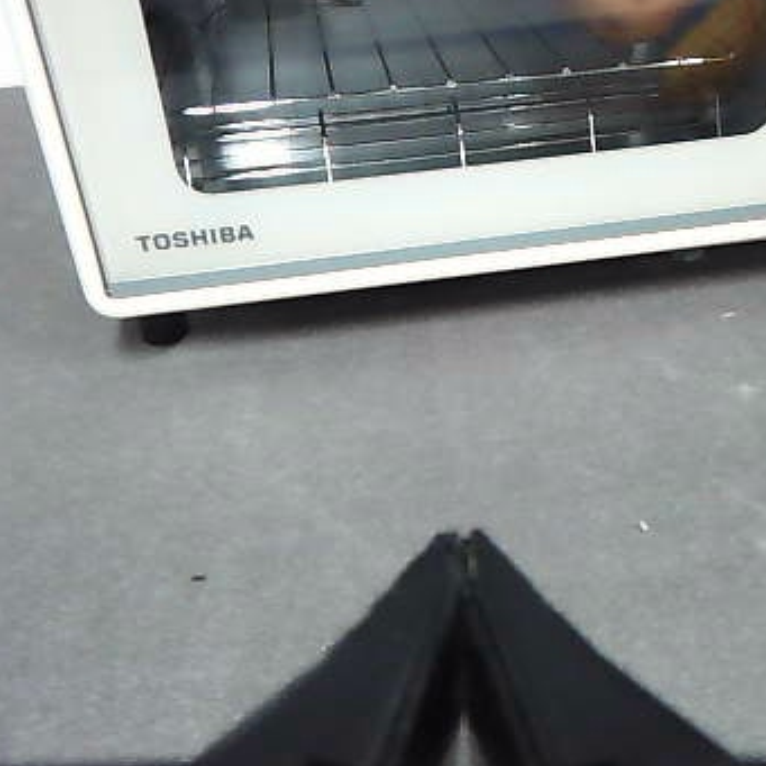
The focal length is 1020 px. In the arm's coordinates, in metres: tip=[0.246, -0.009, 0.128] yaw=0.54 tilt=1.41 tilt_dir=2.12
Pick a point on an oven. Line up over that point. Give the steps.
Oven: at (585, 41)
Spot straight below the gripper: below the picture
Offset right in the picture ~ 0.044 m
Offset up in the picture ~ 0.271 m
Picture right, in the arm's axes = (cos(yaw), sin(yaw)) = (cos(0.54), sin(0.54)) = (0.858, 0.514)
Picture up, in the arm's axes = (-sin(yaw), cos(yaw)) = (-0.514, 0.858)
Move = offset right * picture right + offset up * picture up = 0.044 * (0.858, 0.514) + 0.271 * (-0.514, 0.858) = (-0.102, 0.255) m
Goal = tip + move = (0.246, -0.009) + (-0.102, 0.255) = (0.144, 0.246) m
Length of the move = sqrt((-0.102)**2 + 0.255**2) = 0.275 m
Already lined up (within 0.02 m)? 0.275 >= 0.02, so no
